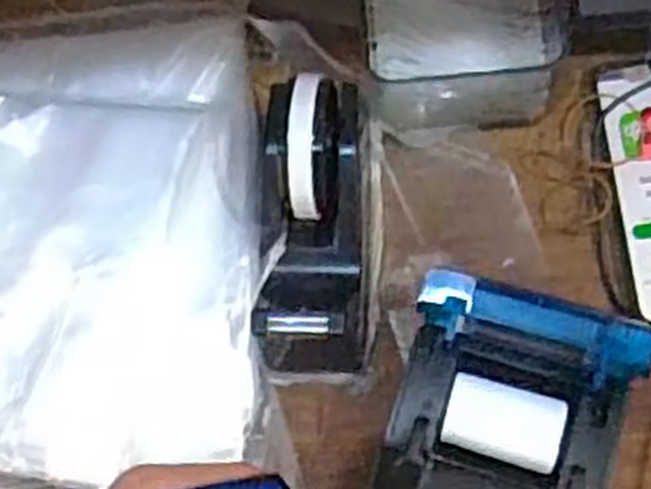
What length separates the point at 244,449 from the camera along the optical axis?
1.819 feet

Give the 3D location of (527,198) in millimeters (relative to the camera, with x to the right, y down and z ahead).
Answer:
(122, -28, 599)

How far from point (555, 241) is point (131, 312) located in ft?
0.81

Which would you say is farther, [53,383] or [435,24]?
[435,24]

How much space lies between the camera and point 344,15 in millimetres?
641

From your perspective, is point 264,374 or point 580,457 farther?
point 264,374

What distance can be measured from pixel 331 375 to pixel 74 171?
0.19m

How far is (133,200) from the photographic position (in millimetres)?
569

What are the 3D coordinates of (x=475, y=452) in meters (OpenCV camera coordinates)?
(0.074, 0.102, 0.490)

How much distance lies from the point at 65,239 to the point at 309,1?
0.22m

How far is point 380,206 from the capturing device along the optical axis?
601 millimetres

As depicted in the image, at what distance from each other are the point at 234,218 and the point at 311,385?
10.6 cm

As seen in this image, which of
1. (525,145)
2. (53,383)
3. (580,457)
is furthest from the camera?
(525,145)

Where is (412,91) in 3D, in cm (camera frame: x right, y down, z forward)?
(5.2, -9.1, 59.2)

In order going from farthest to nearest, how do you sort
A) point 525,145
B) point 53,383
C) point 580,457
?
point 525,145
point 53,383
point 580,457

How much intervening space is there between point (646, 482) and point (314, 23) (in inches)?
13.57

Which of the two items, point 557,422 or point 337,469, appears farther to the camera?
point 337,469

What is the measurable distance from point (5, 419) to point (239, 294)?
0.458 feet

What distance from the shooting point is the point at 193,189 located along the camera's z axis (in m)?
0.57

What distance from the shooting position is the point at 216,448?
0.55 metres

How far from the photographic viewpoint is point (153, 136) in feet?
1.92

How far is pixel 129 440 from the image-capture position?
543 mm

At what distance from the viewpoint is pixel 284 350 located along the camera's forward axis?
591 millimetres
